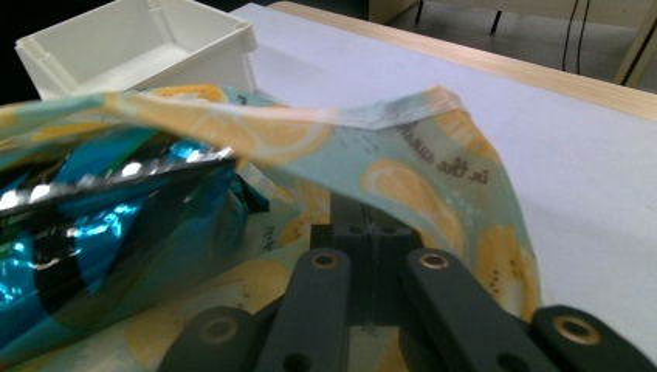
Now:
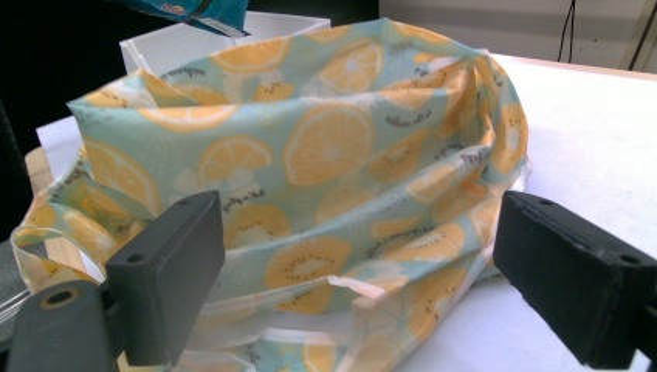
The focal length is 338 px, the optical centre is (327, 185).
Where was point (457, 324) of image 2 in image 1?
out of view
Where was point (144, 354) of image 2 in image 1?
on the gripper
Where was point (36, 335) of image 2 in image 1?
on the gripper
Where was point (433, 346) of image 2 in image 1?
out of view
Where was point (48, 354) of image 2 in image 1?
on the gripper
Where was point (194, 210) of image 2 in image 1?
on the gripper
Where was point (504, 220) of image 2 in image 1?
on the gripper
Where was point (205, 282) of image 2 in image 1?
on the gripper
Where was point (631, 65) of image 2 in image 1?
out of view
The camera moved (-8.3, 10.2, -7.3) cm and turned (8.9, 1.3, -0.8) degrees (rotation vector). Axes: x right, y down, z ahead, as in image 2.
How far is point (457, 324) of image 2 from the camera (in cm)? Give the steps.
Same point in image 1: out of view, so can't triangulate
Depth ≈ 18.8 cm
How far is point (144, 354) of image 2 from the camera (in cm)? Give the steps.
Same point in image 1: it moves with the camera, so can't triangulate
Depth ≈ 6.7 cm
